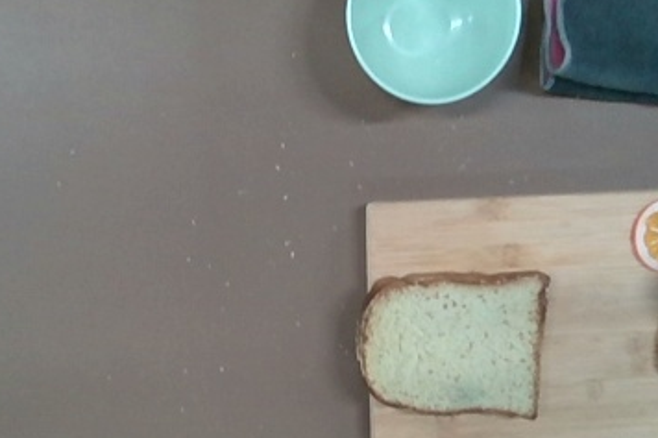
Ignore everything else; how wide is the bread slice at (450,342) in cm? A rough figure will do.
around 14 cm

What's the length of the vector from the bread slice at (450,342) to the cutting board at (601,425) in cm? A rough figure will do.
around 15 cm

